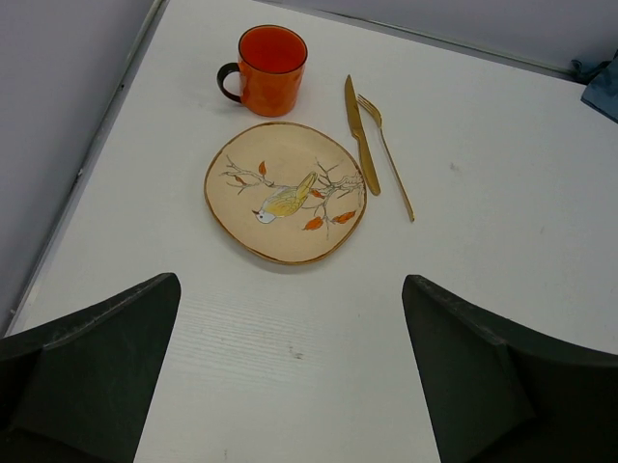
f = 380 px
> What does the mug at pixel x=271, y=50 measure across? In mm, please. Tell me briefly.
Measured across, the mug at pixel x=271, y=50 comes to 87 millimeters.
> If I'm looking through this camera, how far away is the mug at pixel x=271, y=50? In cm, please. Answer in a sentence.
Seen from the camera, the mug at pixel x=271, y=50 lies at a depth of 50 centimeters.
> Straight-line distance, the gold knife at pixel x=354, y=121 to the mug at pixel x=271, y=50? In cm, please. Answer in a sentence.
The estimated distance from the mug at pixel x=271, y=50 to the gold knife at pixel x=354, y=121 is 15 centimeters.
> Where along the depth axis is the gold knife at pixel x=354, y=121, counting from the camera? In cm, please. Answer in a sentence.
The gold knife at pixel x=354, y=121 is at a depth of 55 centimeters.
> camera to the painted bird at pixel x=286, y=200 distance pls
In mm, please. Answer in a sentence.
The painted bird at pixel x=286, y=200 appears at a camera distance of 481 millimeters.
